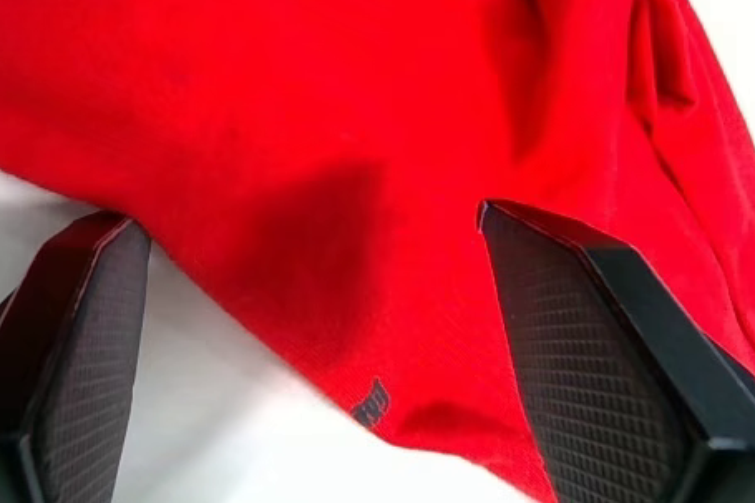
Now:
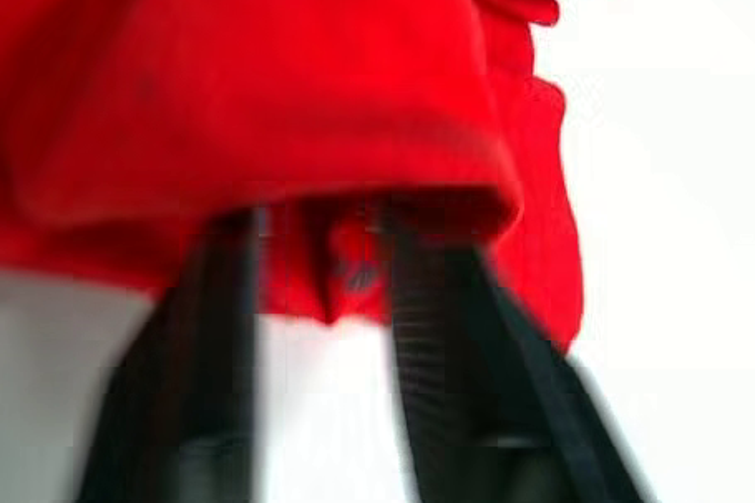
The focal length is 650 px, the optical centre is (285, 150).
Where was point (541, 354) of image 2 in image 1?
on the gripper
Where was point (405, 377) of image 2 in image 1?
on the gripper
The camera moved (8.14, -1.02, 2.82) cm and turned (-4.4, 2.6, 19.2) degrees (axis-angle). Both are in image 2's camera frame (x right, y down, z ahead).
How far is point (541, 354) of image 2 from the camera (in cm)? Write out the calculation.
Same point in image 1: it moves with the camera, so can't triangulate
Depth ≈ 6.9 cm
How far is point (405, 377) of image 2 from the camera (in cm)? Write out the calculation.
Same point in image 1: it moves with the camera, so can't triangulate
Depth ≈ 7.9 cm
